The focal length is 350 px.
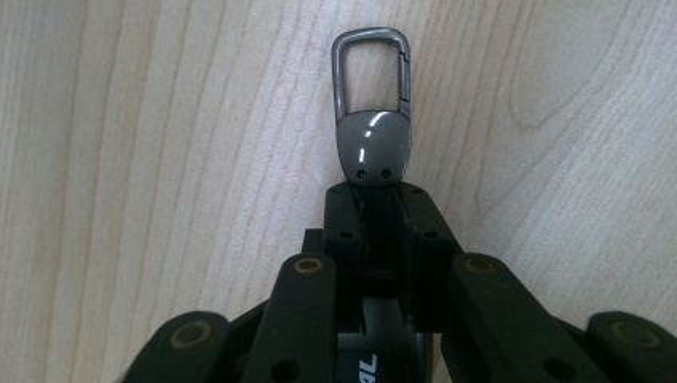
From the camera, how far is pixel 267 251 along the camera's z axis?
0.383 ft

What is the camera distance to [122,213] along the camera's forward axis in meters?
0.117

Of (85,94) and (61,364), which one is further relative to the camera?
(61,364)

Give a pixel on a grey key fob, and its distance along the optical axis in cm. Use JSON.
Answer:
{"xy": [372, 147], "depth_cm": 8.4}

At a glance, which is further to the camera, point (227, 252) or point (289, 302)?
point (227, 252)

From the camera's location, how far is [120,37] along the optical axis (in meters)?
0.102

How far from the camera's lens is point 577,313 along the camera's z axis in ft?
0.370

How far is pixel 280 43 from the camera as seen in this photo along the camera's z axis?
9.9 centimetres

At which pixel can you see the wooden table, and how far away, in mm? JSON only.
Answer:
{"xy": [144, 160], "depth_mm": 112}

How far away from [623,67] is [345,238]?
0.089m

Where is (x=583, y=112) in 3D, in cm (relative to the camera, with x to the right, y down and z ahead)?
(6.9, -2.2, 9.7)

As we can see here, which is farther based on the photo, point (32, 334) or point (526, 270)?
point (32, 334)

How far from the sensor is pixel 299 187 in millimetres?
110

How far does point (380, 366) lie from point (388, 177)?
0.051m

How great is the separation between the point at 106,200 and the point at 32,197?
27mm

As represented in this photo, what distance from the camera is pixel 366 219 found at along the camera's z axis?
8.9 centimetres

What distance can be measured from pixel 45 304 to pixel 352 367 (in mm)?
120

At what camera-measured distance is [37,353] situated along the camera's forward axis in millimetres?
137

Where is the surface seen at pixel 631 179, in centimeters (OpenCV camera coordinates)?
(8.5, -0.4, 10.0)
